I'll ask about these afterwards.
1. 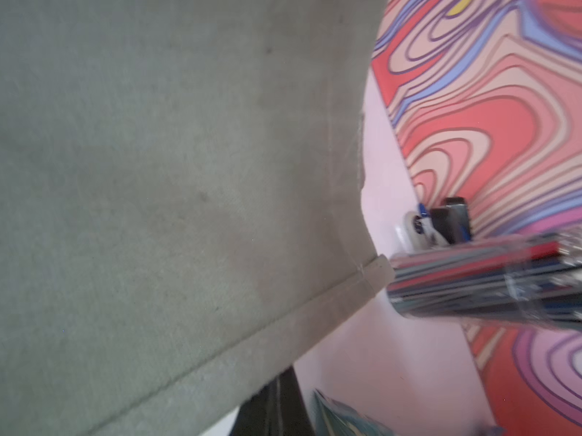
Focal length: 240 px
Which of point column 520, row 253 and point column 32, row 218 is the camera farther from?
point column 520, row 253
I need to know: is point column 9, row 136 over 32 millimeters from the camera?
yep
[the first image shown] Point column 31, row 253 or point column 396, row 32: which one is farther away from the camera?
point column 396, row 32
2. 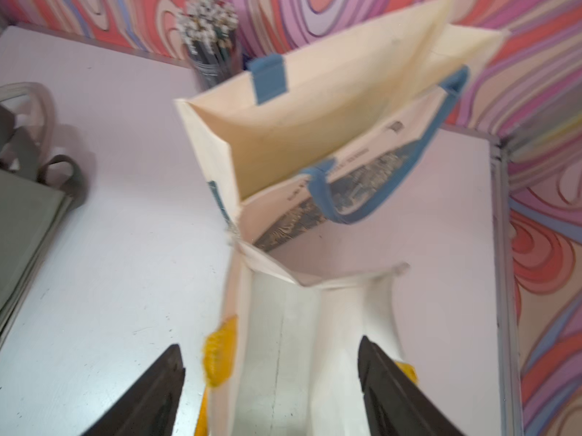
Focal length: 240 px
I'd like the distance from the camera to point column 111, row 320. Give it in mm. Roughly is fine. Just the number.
366
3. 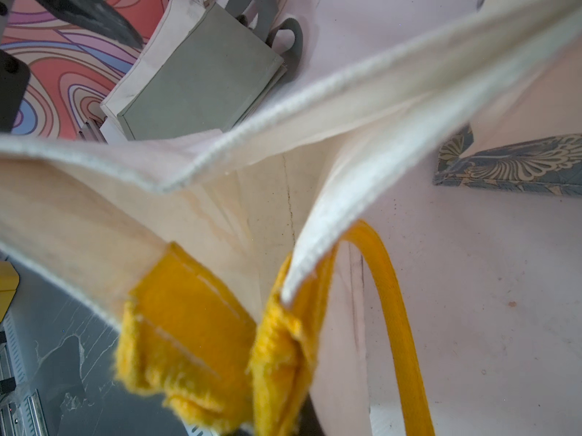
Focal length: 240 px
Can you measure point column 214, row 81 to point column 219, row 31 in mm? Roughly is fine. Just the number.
99
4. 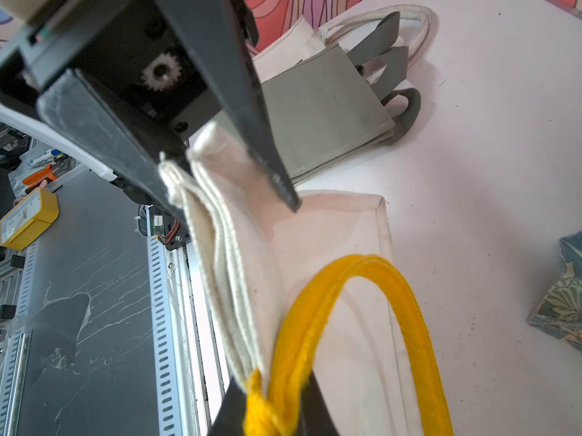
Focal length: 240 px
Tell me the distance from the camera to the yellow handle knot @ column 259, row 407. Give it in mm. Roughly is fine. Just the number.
63
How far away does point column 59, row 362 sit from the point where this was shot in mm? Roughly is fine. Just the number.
443
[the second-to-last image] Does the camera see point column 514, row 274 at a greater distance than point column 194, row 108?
nope
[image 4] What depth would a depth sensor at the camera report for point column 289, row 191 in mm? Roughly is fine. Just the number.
92
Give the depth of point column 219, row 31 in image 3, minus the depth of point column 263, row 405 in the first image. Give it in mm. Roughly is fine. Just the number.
392
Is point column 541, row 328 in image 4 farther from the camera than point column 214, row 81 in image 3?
nope
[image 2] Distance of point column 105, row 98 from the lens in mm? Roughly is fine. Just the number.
488
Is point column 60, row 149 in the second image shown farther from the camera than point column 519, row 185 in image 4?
yep
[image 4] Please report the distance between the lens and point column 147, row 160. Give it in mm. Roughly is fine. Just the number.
80
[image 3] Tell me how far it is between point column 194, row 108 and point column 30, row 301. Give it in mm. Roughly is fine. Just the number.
607
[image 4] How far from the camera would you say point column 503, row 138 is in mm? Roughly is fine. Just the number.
382
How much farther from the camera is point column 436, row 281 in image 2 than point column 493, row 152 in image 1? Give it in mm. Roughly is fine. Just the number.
71
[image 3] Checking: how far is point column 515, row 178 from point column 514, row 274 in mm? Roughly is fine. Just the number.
102
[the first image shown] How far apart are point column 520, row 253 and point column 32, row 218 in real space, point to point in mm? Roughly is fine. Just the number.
321
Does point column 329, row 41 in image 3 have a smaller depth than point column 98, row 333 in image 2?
nope
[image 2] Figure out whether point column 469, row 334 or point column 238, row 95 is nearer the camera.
point column 238, row 95
